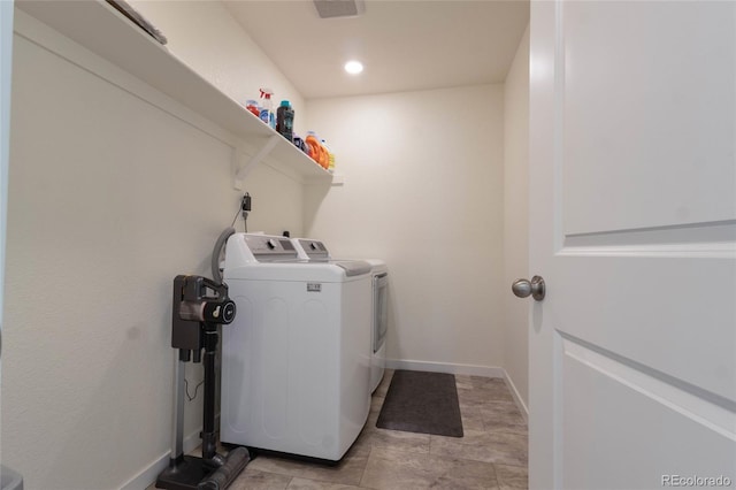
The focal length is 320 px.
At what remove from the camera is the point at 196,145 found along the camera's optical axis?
159 cm

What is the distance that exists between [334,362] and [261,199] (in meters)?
1.30

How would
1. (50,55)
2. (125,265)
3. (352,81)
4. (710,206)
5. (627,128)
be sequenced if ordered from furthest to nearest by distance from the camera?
(352,81)
(125,265)
(50,55)
(627,128)
(710,206)

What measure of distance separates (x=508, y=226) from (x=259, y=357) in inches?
78.9

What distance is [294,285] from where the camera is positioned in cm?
152

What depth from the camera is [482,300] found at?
2.67 meters

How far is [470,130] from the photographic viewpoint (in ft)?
8.95

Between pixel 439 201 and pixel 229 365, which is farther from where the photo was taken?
pixel 439 201

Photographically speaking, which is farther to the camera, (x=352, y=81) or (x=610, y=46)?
(x=352, y=81)

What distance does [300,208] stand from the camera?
2.96 m

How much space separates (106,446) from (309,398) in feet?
2.48

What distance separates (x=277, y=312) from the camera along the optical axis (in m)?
1.53

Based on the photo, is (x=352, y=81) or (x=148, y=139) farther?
(x=352, y=81)

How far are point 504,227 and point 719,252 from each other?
237 centimetres

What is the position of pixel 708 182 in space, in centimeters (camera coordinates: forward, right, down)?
(38, 41, -8)

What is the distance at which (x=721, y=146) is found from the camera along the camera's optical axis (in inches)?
14.4

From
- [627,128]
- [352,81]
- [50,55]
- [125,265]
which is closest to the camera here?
[627,128]

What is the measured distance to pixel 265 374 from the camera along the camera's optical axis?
152 cm

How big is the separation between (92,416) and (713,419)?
162 cm

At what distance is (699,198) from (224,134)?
193 centimetres

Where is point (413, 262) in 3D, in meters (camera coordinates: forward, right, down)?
(2.80, 0.40, 0.16)

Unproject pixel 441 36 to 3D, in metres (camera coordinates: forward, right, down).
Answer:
(2.11, 0.49, -1.39)

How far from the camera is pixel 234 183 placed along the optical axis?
74.4 inches
